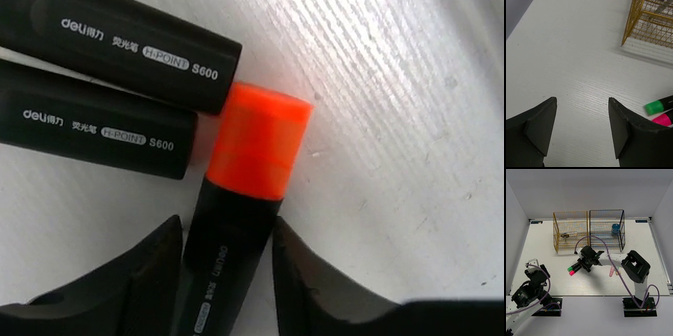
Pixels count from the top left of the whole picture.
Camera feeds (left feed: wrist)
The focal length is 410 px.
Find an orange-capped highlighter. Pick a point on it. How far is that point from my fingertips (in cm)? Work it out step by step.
Where the fingertips would meet: at (225, 226), depth ≈ 14.9 cm
Orange-capped highlighter: at (259, 138), depth ≈ 12.2 cm
Forward = object depth − fingertip depth = 12.2 − 14.9 = -2.7 cm
Right of the fingertips ≈ 1.1 cm
Down from the fingertips ≈ -2.9 cm
Distance = √(forward² + right² + down²) = √((-2.7)² + 1.1² + (-2.9)²) = 4.1 cm
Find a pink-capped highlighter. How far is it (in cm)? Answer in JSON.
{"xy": [66, 117], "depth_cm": 12.7}
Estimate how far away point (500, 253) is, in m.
0.148
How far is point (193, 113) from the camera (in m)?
0.134
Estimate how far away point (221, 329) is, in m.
0.146
